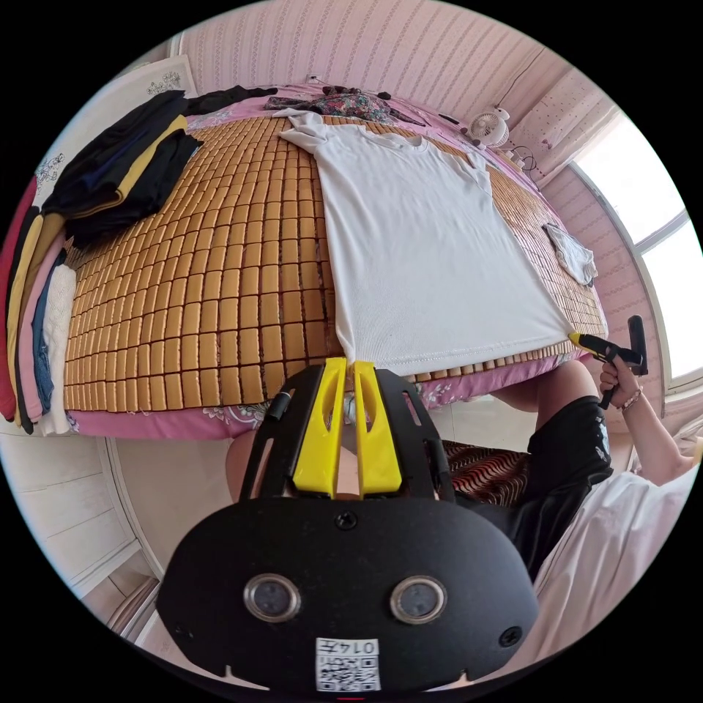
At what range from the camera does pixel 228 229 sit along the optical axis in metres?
0.249

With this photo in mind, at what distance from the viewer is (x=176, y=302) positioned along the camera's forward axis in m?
0.212

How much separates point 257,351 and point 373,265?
197 millimetres

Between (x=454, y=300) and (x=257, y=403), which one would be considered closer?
(x=257, y=403)

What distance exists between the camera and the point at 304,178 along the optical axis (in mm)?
305

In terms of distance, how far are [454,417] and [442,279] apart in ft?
2.761

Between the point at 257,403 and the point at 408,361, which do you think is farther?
the point at 408,361

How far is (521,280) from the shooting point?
1.233 feet

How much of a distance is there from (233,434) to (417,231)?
16.94 inches

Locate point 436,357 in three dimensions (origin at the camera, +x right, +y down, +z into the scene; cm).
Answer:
(11.2, -0.1, 27.1)

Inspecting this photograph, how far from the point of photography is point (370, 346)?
0.249 m

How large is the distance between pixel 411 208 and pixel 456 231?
106mm

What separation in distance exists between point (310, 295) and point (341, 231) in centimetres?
12.5

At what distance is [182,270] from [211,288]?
2.71 inches

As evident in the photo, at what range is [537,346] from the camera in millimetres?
342

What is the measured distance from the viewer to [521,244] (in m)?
0.434

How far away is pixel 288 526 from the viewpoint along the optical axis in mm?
43

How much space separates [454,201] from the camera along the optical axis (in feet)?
1.266

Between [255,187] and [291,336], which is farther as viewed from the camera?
[255,187]

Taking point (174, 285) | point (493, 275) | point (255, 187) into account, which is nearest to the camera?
point (174, 285)

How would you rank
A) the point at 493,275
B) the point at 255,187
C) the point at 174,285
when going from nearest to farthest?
1. the point at 174,285
2. the point at 255,187
3. the point at 493,275

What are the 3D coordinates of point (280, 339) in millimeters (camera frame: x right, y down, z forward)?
(-87, -23, 233)

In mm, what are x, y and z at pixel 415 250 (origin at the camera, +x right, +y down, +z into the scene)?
(102, -181, 308)
